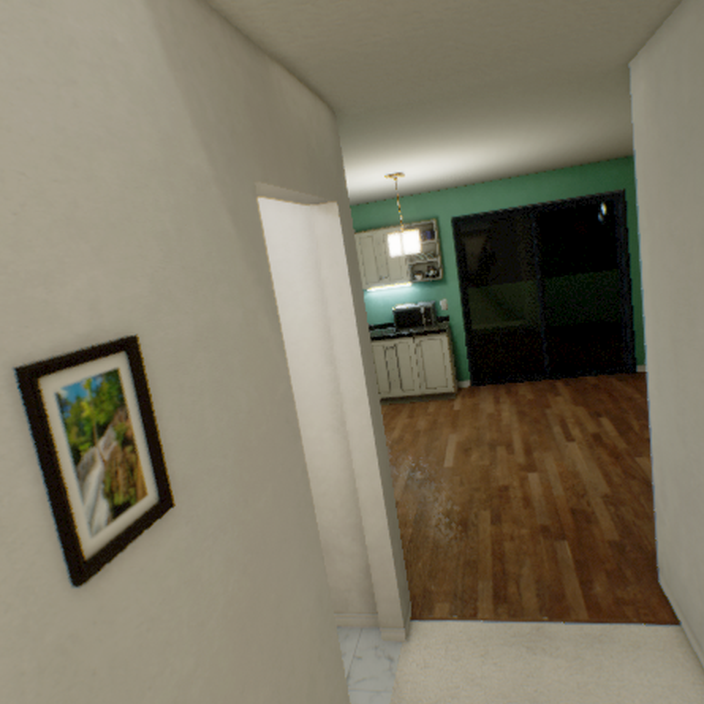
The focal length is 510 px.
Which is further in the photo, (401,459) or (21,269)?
(401,459)

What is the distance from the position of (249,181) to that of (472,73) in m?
1.18

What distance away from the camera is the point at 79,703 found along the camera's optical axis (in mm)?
677

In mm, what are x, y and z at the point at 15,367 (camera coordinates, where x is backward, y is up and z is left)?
(-629, -19, 406)

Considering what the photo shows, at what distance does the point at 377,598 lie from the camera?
2476 mm

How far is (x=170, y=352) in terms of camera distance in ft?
3.05

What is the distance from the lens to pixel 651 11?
1.60 metres

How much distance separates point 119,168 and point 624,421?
4.87 meters

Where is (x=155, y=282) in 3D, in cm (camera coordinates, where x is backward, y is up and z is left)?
(-91, 12, 35)

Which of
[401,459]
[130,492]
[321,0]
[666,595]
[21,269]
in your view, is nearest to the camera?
[21,269]

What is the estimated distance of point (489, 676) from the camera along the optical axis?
2.21m

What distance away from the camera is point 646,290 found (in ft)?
7.34

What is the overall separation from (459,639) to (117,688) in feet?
6.90

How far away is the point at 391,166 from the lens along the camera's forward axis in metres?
3.89

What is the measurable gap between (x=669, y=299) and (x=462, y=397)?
425 cm

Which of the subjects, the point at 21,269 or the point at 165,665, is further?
the point at 165,665

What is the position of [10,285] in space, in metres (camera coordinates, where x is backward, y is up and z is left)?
(-0.64, 0.08, 0.42)

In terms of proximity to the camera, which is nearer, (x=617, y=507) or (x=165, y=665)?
(x=165, y=665)

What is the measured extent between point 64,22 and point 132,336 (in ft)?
1.56

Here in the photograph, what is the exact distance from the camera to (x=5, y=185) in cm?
65

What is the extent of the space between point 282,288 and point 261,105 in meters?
0.99

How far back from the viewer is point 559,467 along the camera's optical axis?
397 cm

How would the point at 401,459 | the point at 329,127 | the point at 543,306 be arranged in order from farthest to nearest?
the point at 543,306 → the point at 401,459 → the point at 329,127
